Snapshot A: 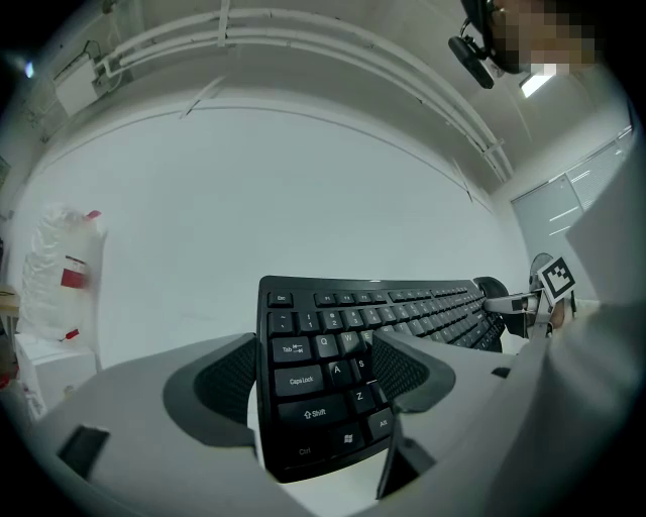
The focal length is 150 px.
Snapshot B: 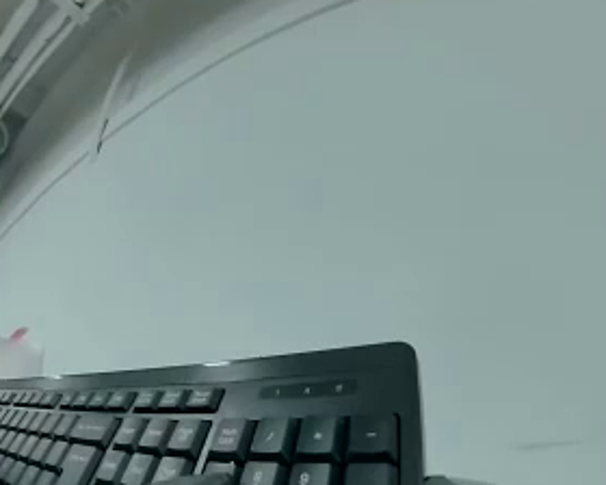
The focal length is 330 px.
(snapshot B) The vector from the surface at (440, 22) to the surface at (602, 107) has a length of 424 mm.
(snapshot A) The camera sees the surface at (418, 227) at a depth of 743 mm.
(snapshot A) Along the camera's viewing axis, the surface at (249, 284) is 443 mm out.
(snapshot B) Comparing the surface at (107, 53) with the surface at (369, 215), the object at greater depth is the surface at (107, 53).
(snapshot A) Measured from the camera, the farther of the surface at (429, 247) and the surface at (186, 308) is the surface at (429, 247).
